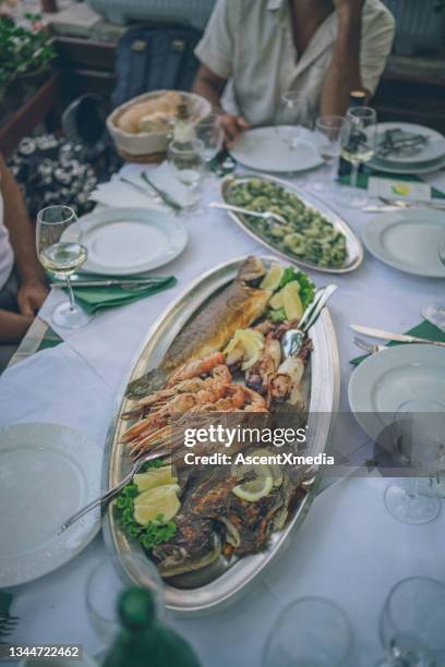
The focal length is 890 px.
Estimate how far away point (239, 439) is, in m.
1.306
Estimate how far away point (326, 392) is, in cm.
139.8
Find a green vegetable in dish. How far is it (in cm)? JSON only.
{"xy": [298, 226], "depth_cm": 175.9}
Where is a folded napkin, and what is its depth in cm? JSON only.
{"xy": [118, 293], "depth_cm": 162.0}
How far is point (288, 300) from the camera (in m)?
1.548
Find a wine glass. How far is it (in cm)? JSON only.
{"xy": [62, 257], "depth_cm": 158.9}
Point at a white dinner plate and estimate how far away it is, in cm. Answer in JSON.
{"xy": [130, 240], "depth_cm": 175.1}
